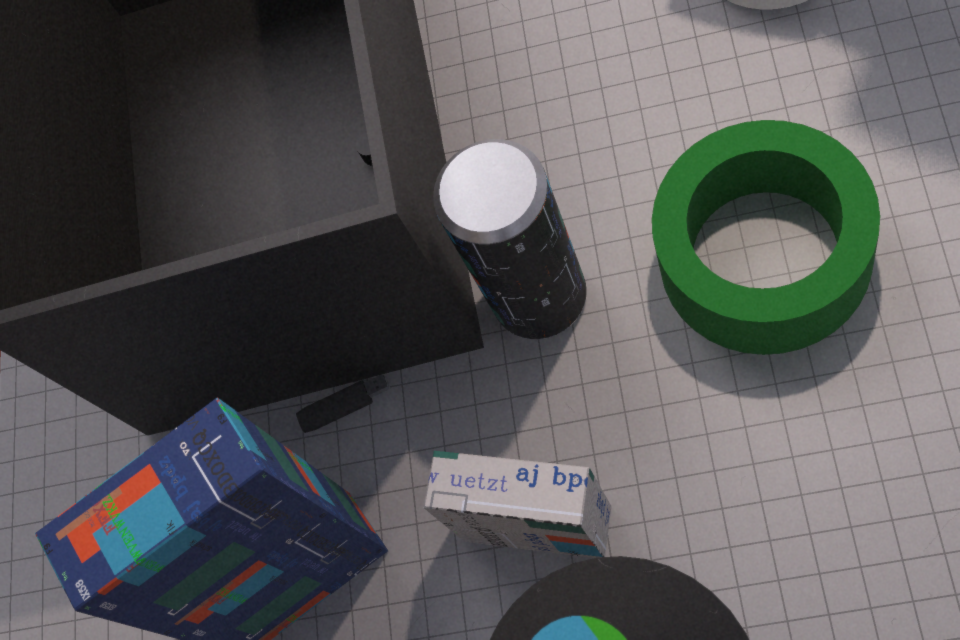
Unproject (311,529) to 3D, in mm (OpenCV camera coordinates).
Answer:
(-77, 96, 564)

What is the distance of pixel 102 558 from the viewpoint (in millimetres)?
490

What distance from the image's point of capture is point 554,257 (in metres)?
0.594

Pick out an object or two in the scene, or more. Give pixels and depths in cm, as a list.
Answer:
- box (210, 535): 50.6 cm

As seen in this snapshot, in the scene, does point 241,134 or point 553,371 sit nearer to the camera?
point 553,371

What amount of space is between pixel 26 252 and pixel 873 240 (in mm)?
413

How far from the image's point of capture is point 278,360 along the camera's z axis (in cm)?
64.0

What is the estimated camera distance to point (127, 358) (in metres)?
0.604

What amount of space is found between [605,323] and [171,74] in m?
0.332

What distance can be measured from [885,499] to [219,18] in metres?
0.501

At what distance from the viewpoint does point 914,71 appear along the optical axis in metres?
0.679

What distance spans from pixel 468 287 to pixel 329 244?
15.4 cm

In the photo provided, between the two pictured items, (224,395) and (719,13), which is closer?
(224,395)

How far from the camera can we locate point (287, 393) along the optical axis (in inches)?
26.94

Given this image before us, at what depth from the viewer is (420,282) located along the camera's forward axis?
0.587m

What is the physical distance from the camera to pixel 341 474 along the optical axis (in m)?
0.669

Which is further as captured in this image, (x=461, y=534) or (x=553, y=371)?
(x=553, y=371)

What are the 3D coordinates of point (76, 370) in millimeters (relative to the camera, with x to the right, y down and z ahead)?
(-198, 25, 606)
